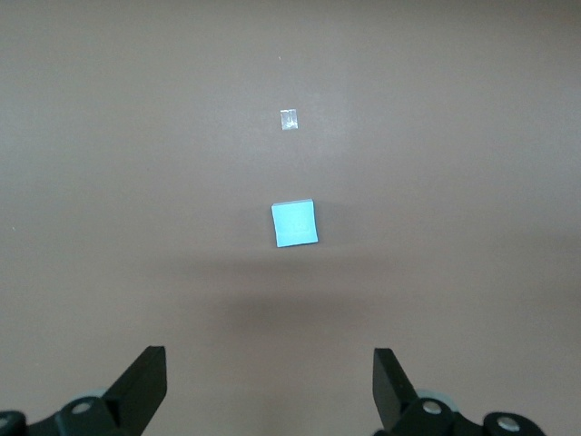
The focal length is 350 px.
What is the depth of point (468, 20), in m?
0.524
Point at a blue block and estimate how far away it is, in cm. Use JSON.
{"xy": [295, 229], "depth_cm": 50.8}
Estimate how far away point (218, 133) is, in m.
0.545
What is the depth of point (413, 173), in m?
0.554
